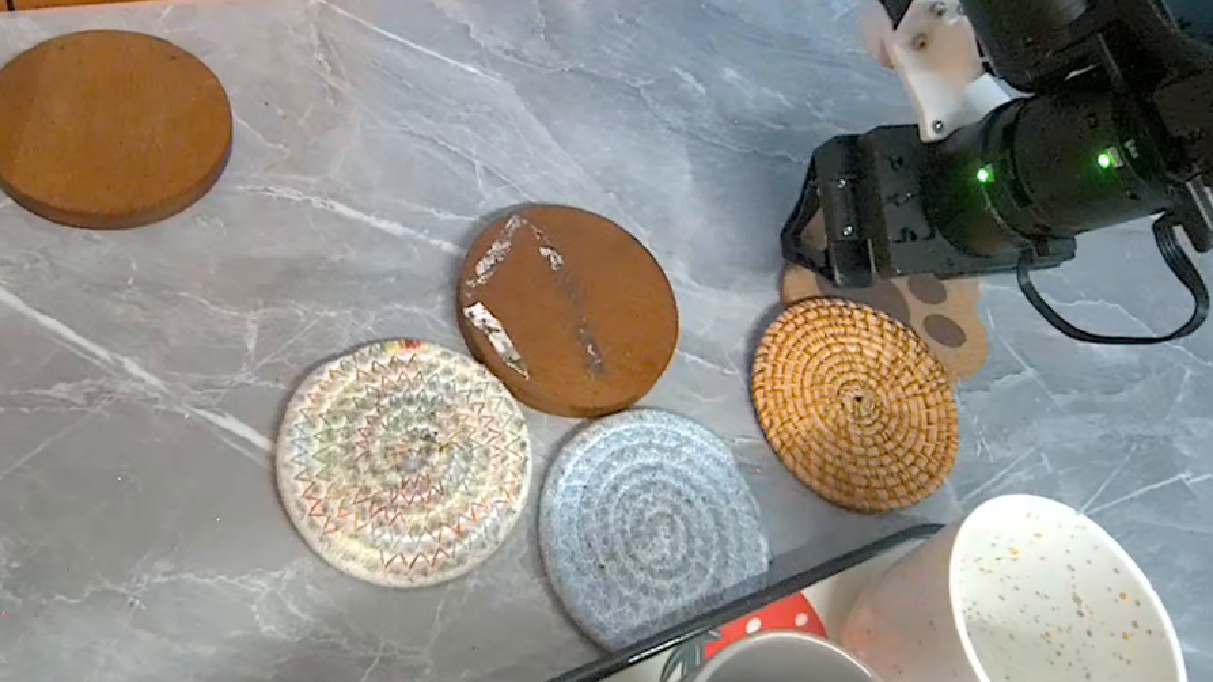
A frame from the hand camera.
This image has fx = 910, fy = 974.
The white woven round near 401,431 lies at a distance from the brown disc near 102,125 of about 198 mm.
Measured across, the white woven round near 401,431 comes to 105 mm.
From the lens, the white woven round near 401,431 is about 392 mm away.
